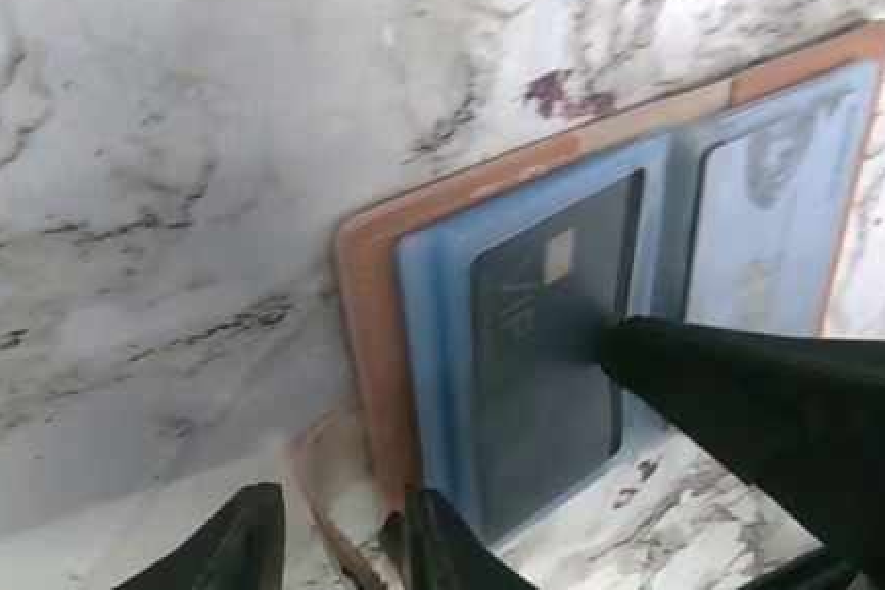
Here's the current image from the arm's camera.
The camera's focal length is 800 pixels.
**From the fingertips, how far forward (along the gripper axis) is the small dark-red stain at (556, 99)?
(1) 69 mm
(2) 37 mm
(3) 20 mm
(4) 11 mm**
(1) 69 mm

**Along the direction of approach, how far does the dark credit card at (550, 286) lie ahead of the tips?
(1) 79 mm
(2) 51 mm
(3) 21 mm
(4) 33 mm**
(2) 51 mm

**Check: the pale credit card at (773, 194) lies to the left of the end effector?
(1) No
(2) Yes**
(1) No

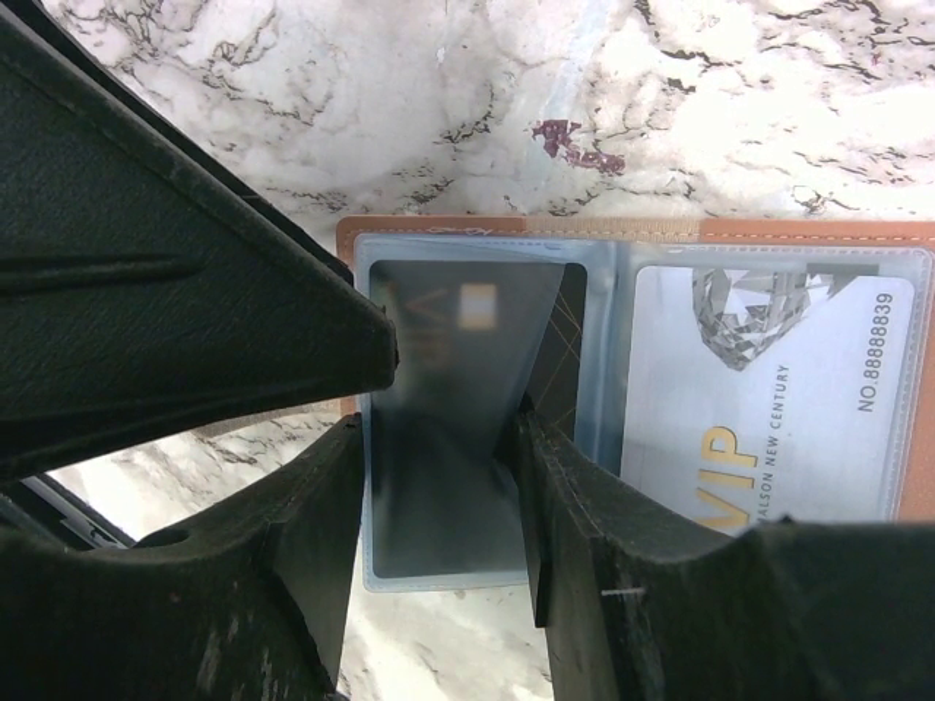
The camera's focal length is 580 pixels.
**From the fingertips, how far forward (along the gripper axis) is the small dark-red stain at (552, 130)?
(1) 135 mm
(2) 87 mm
(3) 57 mm**
(3) 57 mm

**Check: the small dark-red stain at (552, 130) lies to the left of the end effector?
(1) No
(2) Yes**
(1) No

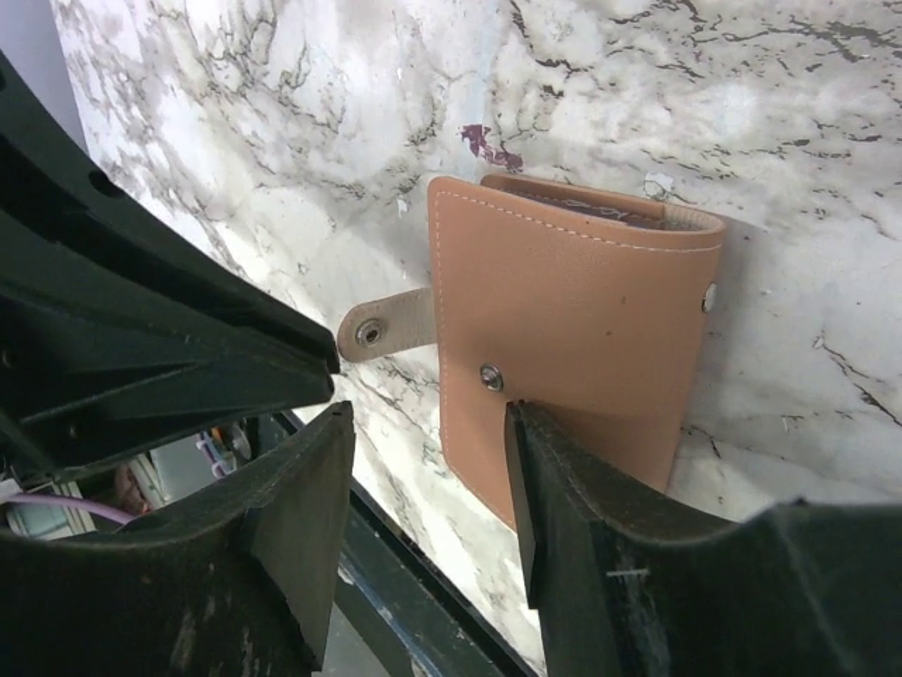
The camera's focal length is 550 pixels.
**From the fingertips, how far forward (along the gripper axis) is the tan card holder at (571, 296)?**
8 mm.

**Check: the tan card holder at (571, 296) lies to the left of the end effector?
(1) Yes
(2) No**
(2) No

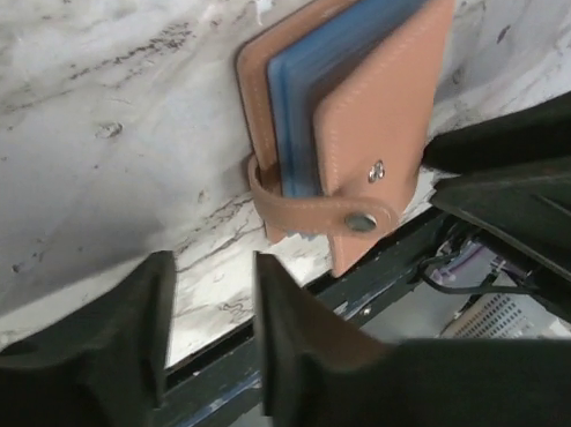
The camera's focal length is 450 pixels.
**From the fingertips, how far forward (along the gripper axis) is the card holder at (366, 125)?**
21 mm.

**Check: the card holder at (366, 125) lies to the left of the end effector?
(1) Yes
(2) No**
(2) No

